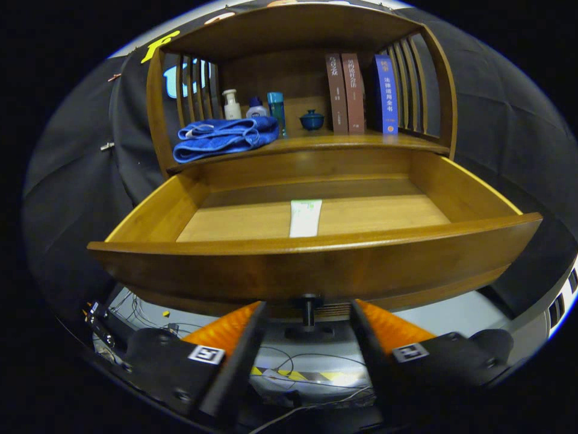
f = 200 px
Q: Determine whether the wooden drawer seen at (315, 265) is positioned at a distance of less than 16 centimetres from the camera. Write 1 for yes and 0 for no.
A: 1
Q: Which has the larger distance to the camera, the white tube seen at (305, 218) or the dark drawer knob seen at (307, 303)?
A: The white tube is further.
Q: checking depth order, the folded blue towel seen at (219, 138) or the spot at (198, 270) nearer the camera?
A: The spot at (198, 270).
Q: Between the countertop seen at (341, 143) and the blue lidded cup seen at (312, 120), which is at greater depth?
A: The farther one is the blue lidded cup.
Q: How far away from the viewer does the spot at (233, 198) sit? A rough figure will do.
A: The depth is 43 centimetres.
